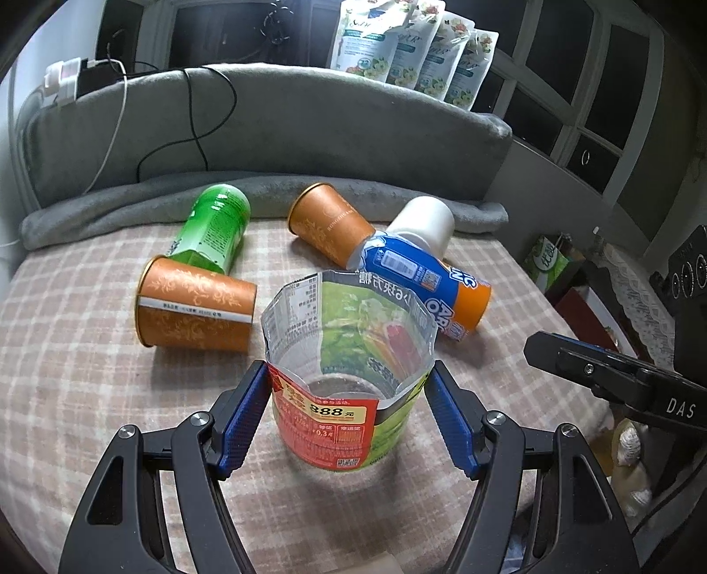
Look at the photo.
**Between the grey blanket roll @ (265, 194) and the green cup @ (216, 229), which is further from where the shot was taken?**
The grey blanket roll.

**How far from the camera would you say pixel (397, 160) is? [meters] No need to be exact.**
0.37 m.

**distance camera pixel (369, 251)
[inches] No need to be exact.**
9 in.

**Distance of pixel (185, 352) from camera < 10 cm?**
No.

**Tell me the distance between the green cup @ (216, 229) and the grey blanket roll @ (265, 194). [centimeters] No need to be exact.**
12 cm.

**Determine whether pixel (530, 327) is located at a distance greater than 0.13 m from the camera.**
Yes.

